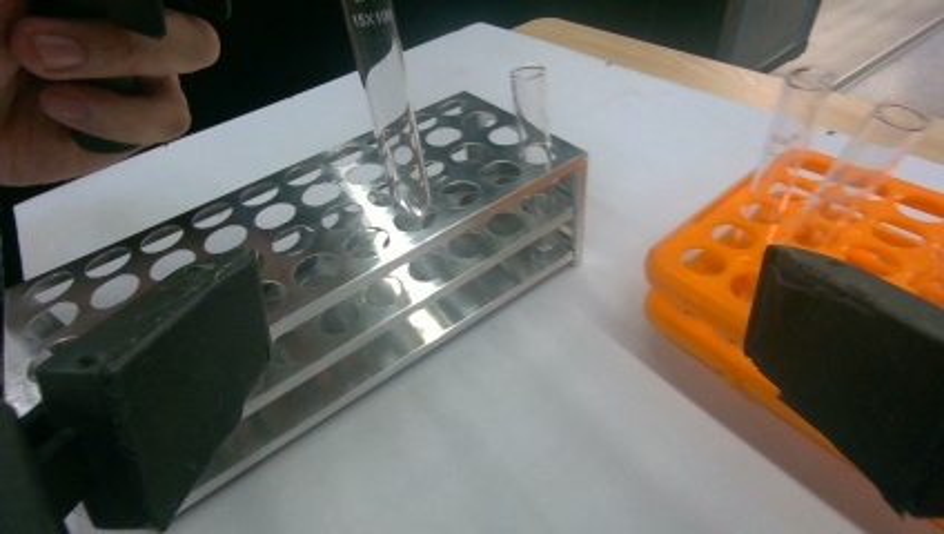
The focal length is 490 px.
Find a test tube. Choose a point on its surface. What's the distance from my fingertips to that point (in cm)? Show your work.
Where the fingertips would meet: pixel (509, 294), depth: about 11.2 cm
Test tube: pixel (893, 127), depth: about 14.5 cm
Ahead = object depth - fingertip depth = 14.5 - 11.2 = 3.3 cm
Right of the fingertips: about 11.9 cm
Down from the fingertips: about -4.8 cm
Total distance = sqrt(ahead^2 + right^2 + down^2) = sqrt(3.3^2 + 11.9^2 + (-4.8)^2) = 13.2 cm
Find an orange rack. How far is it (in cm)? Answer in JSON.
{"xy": [702, 263], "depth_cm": 20.7}
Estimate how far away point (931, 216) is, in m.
0.211
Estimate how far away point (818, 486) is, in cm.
18.1
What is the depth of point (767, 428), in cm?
19.8
